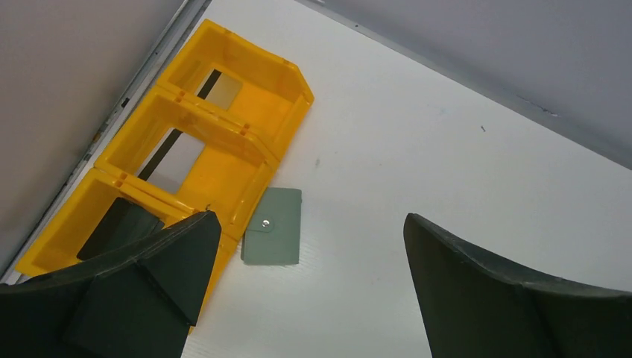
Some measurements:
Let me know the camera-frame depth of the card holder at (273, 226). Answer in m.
approximately 0.446 m

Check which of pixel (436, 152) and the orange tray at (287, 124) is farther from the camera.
pixel (436, 152)

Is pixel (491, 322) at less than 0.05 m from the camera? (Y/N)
N

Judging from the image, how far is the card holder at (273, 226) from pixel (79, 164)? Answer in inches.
approximately 10.8 in

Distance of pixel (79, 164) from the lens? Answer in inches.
approximately 17.0 in

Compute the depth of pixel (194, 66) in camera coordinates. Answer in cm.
approximately 46.3 cm

